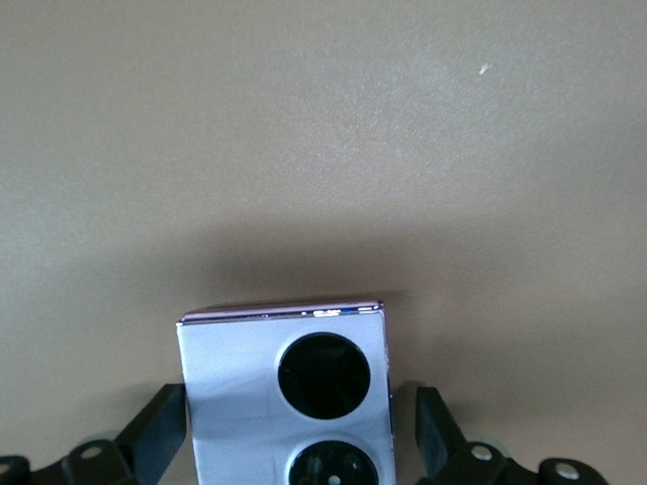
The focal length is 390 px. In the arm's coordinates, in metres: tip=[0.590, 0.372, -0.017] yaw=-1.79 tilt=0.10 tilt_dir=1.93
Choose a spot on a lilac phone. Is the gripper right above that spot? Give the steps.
Lilac phone: at (288, 404)
Where the gripper would land: (302, 394)
Gap right in the picture ~ 0.000 m
Gap up in the picture ~ 0.011 m (measured parallel to the ground, though from here the point appears below the landing spot)
Picture right, in the arm's axes = (cos(yaw), sin(yaw)) = (cos(-1.79), sin(-1.79)) = (-0.217, -0.976)
Picture up, in the arm's axes = (-sin(yaw), cos(yaw)) = (0.976, -0.217)
Move = gap right * picture right + gap up * picture up = 0.000 * (-0.217, -0.976) + 0.011 * (0.976, -0.217) = (0.011, -0.002) m
New position = tip + move = (0.590, 0.372) + (0.011, -0.002) = (0.601, 0.370) m
Distance to move = sqrt(0.011**2 + (-0.002)**2) = 0.011 m
Lined up (within 0.02 m)? 0.011 < 0.02, so yes
